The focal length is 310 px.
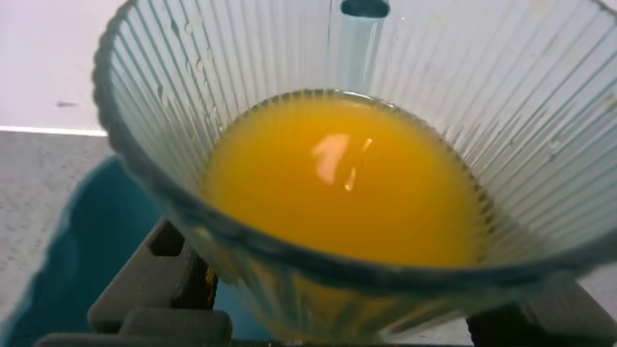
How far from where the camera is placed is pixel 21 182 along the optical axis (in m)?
0.294

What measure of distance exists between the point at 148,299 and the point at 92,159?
0.317 metres

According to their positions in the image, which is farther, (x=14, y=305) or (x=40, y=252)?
(x=40, y=252)

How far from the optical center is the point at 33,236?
0.268 m

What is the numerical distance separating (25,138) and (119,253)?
19.2 centimetres

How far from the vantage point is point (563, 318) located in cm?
6.5

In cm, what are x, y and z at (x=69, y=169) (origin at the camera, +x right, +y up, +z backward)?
(-23.7, 0.8, -31.0)

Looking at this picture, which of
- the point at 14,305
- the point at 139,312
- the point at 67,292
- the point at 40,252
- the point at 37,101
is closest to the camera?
the point at 139,312

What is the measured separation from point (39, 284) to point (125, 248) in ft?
0.230

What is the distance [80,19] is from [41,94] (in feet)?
0.340

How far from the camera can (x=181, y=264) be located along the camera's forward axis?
0.077 meters

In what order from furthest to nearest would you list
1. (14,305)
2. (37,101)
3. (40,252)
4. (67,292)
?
(37,101)
(40,252)
(14,305)
(67,292)

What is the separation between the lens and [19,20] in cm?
24.4

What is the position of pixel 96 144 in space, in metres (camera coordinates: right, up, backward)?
(-0.224, 0.035, -0.332)

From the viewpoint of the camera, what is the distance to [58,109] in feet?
1.026

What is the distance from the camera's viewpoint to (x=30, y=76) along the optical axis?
0.283 metres

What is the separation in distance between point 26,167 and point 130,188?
0.146 m

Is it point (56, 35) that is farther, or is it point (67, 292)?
point (56, 35)

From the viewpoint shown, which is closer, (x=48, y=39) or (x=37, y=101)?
(x=48, y=39)

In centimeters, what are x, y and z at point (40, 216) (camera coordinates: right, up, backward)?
(-23.9, -3.5, -27.9)

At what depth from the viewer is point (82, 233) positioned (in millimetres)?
214

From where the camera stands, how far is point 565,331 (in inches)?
2.49
